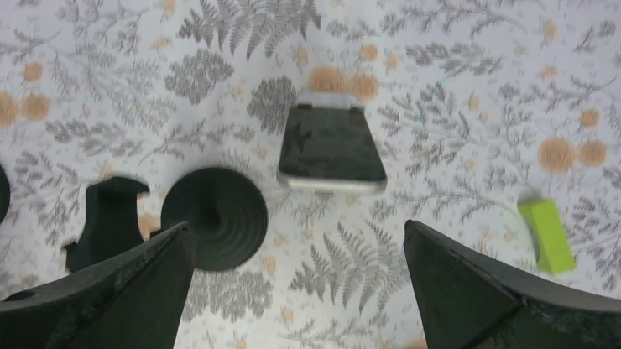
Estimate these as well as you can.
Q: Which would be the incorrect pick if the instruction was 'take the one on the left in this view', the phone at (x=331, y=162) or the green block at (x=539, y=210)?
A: the green block
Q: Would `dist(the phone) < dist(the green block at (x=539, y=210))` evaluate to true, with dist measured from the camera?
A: yes
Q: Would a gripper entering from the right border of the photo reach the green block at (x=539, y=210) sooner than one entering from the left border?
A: yes
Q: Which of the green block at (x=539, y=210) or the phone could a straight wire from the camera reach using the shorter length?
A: the phone
